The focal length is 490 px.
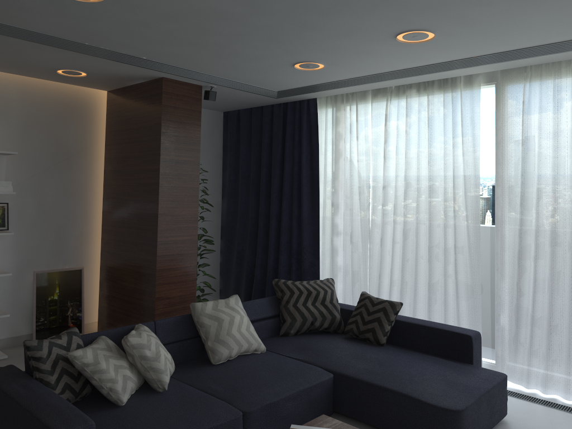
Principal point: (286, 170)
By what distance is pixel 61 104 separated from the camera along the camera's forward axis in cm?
502

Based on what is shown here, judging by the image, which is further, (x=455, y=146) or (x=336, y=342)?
(x=455, y=146)

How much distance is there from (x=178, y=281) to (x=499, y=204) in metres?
2.96

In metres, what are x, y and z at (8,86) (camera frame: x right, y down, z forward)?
(-2.62, -0.79, 4.65)

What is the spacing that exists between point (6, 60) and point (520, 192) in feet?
14.2

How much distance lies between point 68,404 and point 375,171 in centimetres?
344

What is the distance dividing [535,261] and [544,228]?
27cm

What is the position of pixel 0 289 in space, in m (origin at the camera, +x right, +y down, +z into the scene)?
(-2.64, 1.10, 4.57)

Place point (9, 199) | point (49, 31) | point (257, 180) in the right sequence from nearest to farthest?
1. point (49, 31)
2. point (9, 199)
3. point (257, 180)

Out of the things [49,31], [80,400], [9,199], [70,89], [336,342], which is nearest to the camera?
[80,400]

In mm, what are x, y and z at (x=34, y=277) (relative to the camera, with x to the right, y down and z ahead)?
(-2432, 1035, 4779)

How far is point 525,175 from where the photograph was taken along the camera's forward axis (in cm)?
389

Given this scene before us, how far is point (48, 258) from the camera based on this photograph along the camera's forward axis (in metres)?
4.90

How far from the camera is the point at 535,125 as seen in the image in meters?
3.95

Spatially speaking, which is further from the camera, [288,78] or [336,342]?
[288,78]

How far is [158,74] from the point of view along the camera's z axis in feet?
14.7

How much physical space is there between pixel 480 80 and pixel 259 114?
2.64 metres

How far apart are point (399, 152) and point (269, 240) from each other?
6.14ft

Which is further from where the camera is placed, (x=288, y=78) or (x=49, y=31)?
(x=288, y=78)

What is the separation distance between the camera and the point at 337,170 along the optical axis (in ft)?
17.2

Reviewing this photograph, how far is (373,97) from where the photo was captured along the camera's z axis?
197 inches

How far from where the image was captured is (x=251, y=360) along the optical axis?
11.3ft

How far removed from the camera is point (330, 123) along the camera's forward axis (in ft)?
17.7
